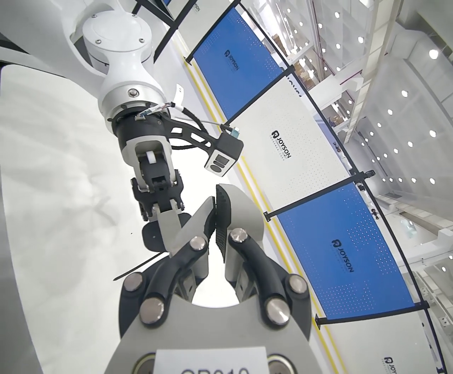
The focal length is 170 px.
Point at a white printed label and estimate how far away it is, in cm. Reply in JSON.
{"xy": [231, 360], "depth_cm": 4.7}
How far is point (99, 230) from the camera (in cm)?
27.3
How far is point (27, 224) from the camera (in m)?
0.21
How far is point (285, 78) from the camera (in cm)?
158.8
